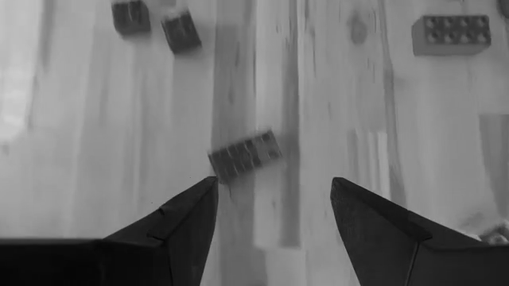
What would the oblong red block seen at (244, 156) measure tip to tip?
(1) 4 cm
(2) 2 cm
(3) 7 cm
3
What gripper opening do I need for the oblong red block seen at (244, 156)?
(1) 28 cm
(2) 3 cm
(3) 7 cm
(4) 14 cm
2
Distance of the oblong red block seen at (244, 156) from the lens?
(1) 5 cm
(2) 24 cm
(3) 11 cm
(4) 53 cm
2
